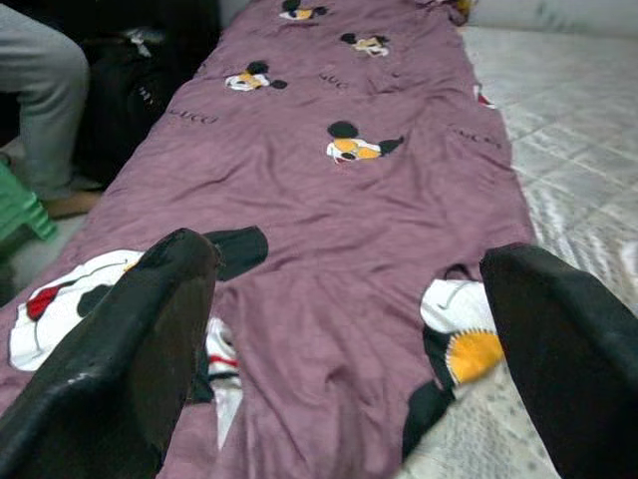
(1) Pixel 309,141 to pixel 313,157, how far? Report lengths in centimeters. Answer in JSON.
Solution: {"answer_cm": 5.0}
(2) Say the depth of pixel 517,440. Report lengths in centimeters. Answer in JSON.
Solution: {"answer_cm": 37.0}
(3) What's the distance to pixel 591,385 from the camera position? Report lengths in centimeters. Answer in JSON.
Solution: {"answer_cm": 6.4}
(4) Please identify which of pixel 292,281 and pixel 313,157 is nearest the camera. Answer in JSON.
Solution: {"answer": "pixel 292,281"}
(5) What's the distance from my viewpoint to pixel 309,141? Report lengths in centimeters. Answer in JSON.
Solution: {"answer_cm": 70.0}
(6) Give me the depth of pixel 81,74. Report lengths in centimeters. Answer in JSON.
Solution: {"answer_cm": 90.2}
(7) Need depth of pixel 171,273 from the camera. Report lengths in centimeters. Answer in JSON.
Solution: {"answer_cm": 7.3}
